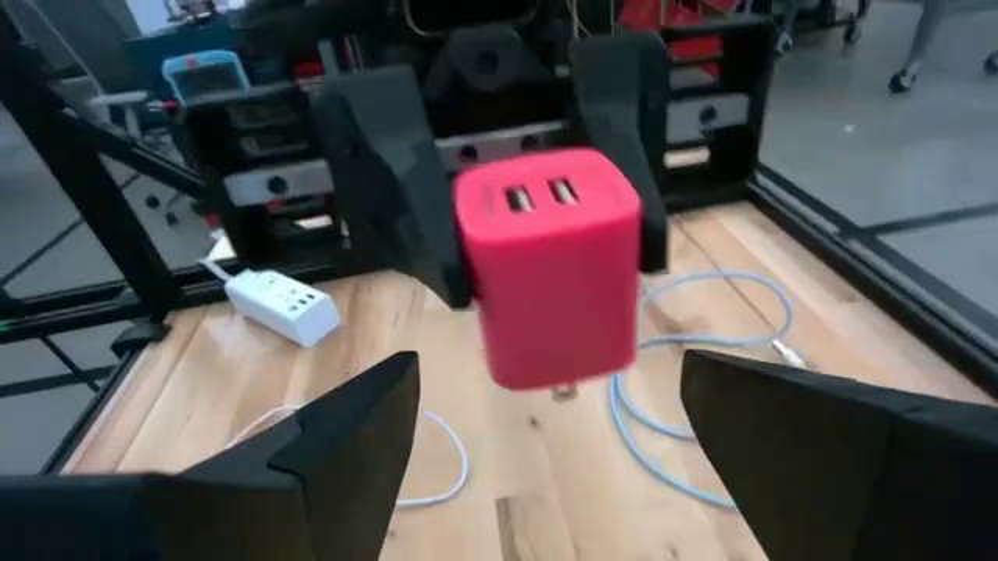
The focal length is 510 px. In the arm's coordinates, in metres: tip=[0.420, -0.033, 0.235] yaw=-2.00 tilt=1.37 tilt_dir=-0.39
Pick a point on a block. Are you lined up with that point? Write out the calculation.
Block: pixel (549, 281)
Where the gripper would land if lowered straight down: (548, 368)
Gap right in the image ≈ 0.003 m
Gap up in the image ≈ -0.006 m, ignoring height (the point only appears above the landing spot because of the viewpoint)
Image right, in the arm's axes = (cos(yaw), sin(yaw)) = (cos(-2.00), sin(-2.00)) = (-0.416, -0.909)
Image up, in the arm's axes = (-sin(yaw), cos(yaw)) = (0.909, -0.416)
Move = gap right × image right + gap up × image up = 0.003 × (-0.416, -0.909) + (-0.006) × (0.909, -0.416) = (-0.007, 0.000) m
Target = tip + move = (0.420, -0.033) + (-0.007, 0.000) = (0.413, -0.033) m
Length of the move = √((-0.007)² + 0.000²) = 0.007 m
Lined up (within 0.02 m)? 0.007 < 0.02, so yes
